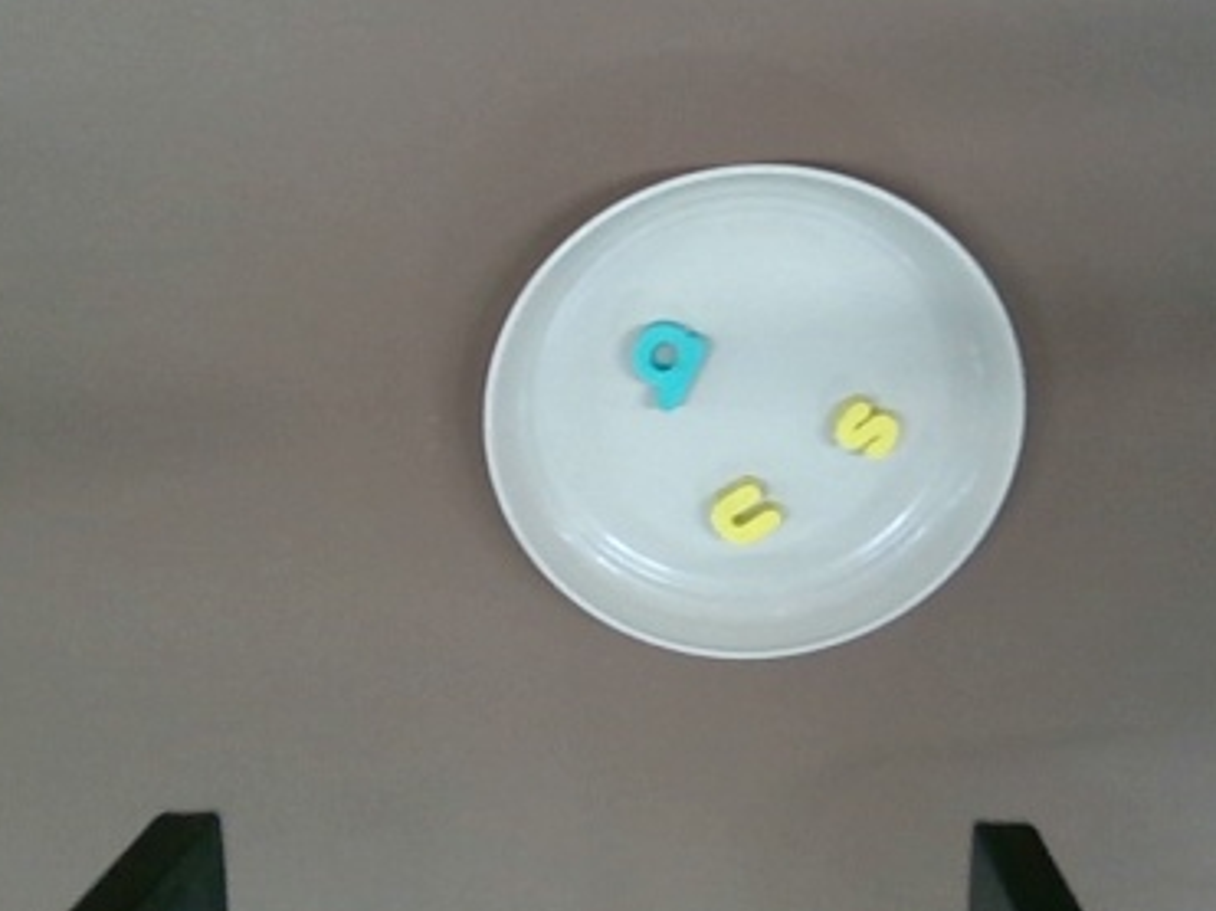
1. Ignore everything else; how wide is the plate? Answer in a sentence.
The physical width of the plate comes out to 19.7 cm.
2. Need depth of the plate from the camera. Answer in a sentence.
From the lens, the plate is about 48.4 cm away.
